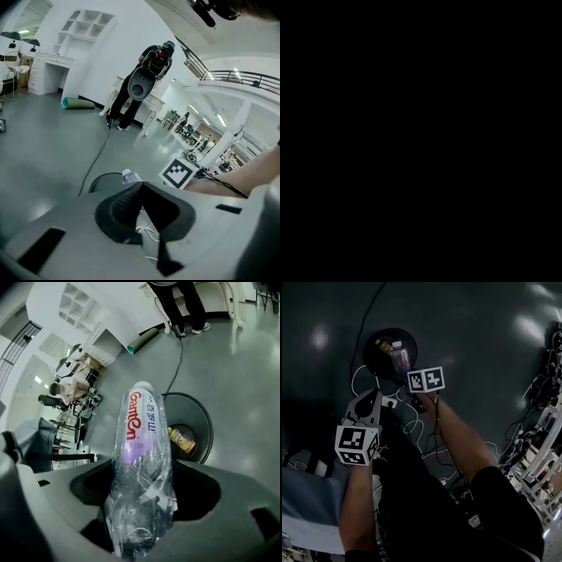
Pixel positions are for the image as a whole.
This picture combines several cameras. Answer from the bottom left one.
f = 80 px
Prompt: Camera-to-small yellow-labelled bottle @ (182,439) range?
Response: 33.6 cm.

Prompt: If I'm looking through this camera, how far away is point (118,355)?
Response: 155.6 cm.

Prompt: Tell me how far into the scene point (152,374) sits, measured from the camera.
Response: 68.2 cm.

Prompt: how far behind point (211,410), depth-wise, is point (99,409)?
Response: 77.2 cm.

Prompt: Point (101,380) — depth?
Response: 157.4 cm.

